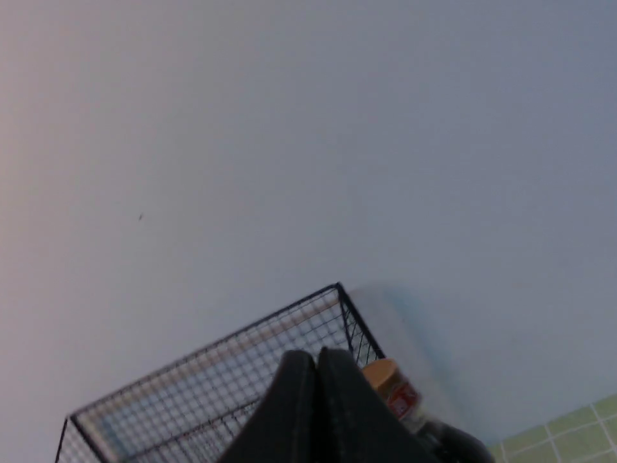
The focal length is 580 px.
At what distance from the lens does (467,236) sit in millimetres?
566

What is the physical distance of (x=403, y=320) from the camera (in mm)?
599

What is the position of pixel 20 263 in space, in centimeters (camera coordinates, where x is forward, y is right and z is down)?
(60.7, -30.1, 3.3)

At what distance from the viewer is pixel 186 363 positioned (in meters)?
0.63

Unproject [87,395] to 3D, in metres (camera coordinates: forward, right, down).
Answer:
(0.654, -0.250, 0.186)

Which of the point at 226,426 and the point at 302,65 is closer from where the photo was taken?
the point at 302,65

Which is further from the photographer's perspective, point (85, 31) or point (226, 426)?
point (226, 426)

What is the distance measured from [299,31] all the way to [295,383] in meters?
0.47

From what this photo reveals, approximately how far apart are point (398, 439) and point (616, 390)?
60.8cm

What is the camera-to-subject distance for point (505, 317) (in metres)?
0.59

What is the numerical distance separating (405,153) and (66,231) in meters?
0.35

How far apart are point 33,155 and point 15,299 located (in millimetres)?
164

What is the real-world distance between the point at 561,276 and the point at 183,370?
0.40 metres

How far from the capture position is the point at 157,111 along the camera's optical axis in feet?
1.80

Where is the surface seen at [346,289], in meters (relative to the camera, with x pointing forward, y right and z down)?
(0.592, 0.038, 0.059)

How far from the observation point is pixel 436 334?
0.60 m

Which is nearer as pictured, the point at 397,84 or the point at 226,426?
the point at 397,84

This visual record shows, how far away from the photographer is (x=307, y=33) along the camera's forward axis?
0.52 meters

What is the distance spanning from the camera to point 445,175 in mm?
551

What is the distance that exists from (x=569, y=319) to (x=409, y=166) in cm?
22.3

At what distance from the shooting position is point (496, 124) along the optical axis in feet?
1.75
